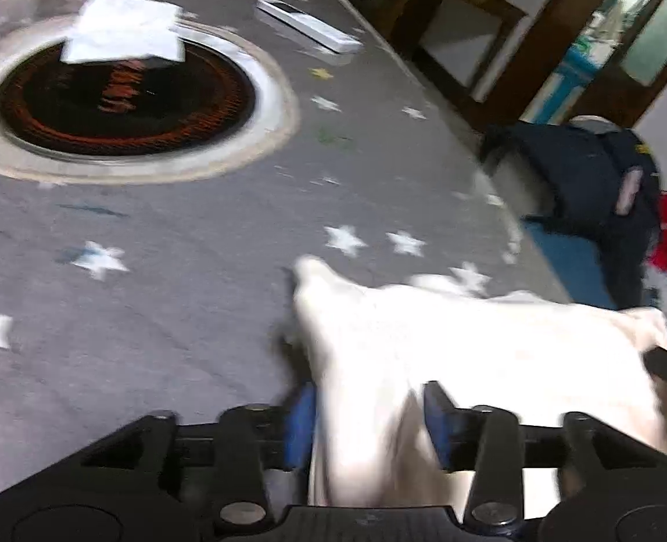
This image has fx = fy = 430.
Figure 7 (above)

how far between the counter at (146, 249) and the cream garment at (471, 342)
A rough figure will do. 17 centimetres.
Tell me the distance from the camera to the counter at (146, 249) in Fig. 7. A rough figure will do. 21 centimetres.
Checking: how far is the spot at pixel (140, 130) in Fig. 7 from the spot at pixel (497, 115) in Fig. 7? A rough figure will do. 241 centimetres.
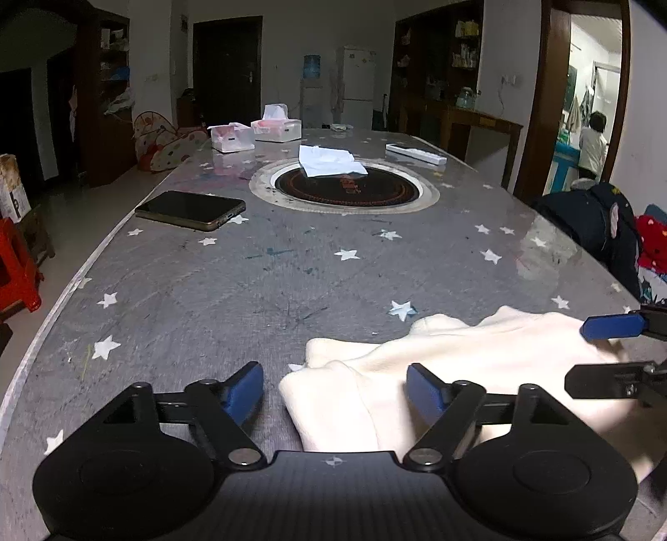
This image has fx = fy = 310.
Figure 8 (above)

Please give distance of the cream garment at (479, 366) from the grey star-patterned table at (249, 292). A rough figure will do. 18 centimetres.
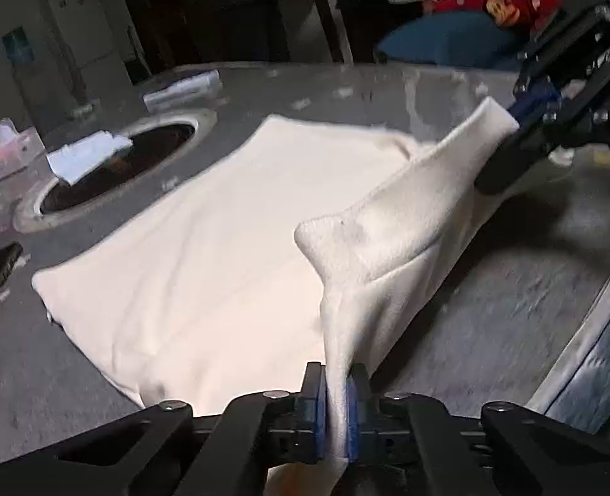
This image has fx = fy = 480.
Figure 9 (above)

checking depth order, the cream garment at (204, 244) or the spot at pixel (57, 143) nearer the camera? The cream garment at (204, 244).
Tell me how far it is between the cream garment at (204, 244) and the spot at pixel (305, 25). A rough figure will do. 278 centimetres.
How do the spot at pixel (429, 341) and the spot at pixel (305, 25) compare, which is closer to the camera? The spot at pixel (429, 341).
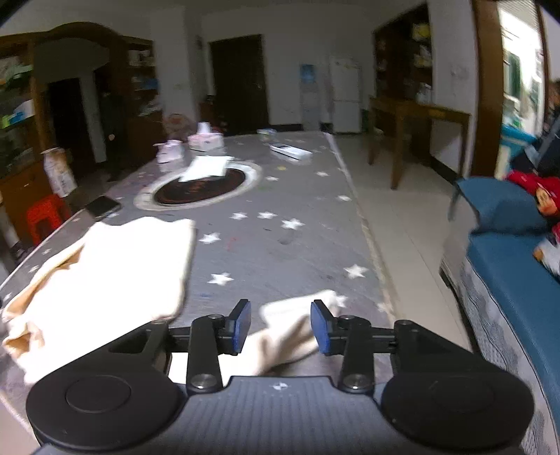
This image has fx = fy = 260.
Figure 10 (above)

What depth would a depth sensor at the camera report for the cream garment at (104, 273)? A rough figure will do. 30 centimetres.
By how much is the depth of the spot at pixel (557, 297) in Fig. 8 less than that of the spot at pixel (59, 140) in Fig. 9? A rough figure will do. 62 centimetres.
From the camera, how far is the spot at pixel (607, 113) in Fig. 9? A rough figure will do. 15 centimetres.
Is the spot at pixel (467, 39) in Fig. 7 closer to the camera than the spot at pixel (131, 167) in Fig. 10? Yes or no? Yes.
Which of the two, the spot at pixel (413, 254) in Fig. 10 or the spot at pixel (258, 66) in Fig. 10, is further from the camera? The spot at pixel (258, 66) in Fig. 10.
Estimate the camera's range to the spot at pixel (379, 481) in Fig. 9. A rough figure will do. 16 centimetres.
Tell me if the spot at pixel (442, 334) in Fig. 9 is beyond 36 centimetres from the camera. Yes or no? No.
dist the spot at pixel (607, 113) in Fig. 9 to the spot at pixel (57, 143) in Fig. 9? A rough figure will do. 96 centimetres.
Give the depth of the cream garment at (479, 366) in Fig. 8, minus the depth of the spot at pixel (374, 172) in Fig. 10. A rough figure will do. -214 centimetres.
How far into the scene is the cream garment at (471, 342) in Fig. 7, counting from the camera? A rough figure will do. 21 centimetres.
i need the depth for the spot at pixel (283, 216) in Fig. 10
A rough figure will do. 39 centimetres.
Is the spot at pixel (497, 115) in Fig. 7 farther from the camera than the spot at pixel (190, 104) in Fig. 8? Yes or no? No.
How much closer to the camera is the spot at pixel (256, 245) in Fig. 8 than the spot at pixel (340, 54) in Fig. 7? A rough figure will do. 19 centimetres.
